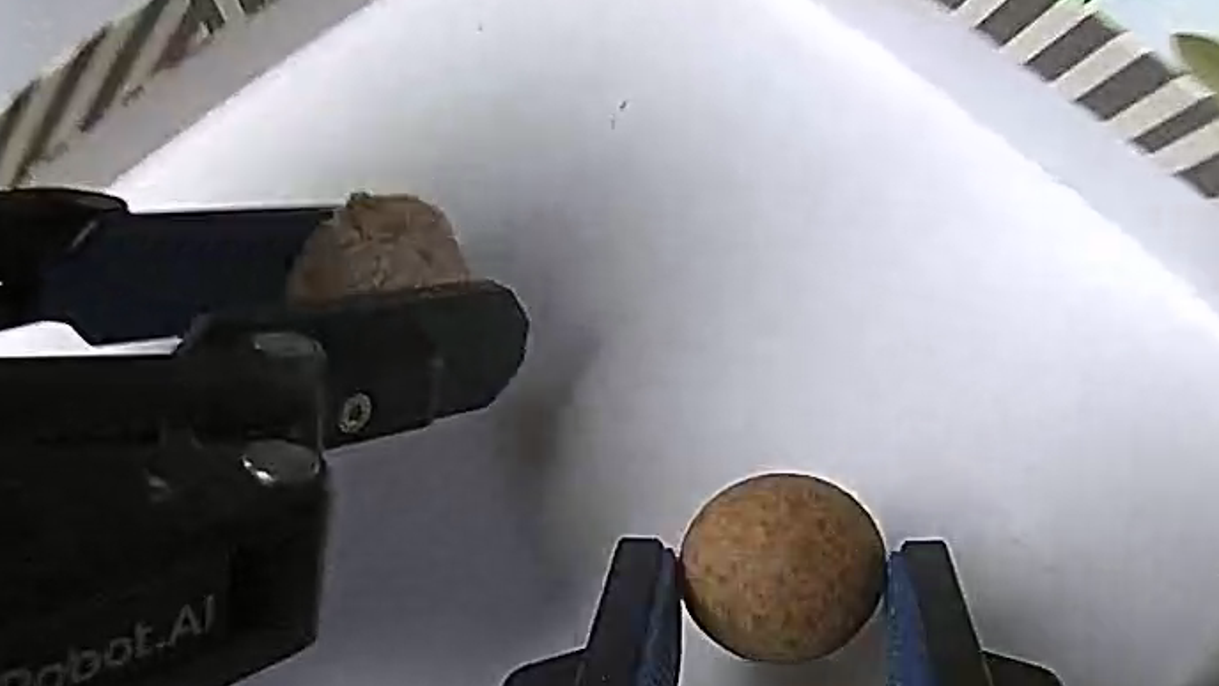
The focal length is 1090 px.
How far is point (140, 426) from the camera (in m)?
0.087
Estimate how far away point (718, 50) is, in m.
0.220
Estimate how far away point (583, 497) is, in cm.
16.9
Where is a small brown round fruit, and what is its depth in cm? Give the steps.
Position in the image: (778, 548)
Edge pixels: (783, 474), (783, 662)
Apparent size = 662 - 474 = 188 px
Real size ~ 2.1 cm
Depth = focal length * real size / apparent size = 1090 * 2.1 / 188 = 12.2 cm
